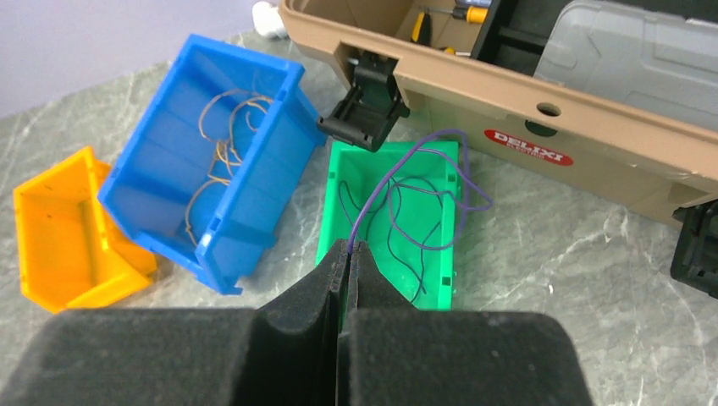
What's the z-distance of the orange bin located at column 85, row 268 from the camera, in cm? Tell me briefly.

The depth is 48.5 cm.

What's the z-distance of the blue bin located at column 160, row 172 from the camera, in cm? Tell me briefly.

The depth is 42.0 cm.

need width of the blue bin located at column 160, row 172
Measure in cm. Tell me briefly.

It's about 17.6 cm across.

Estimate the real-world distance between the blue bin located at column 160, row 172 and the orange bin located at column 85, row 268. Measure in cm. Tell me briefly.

19.5 cm or so.

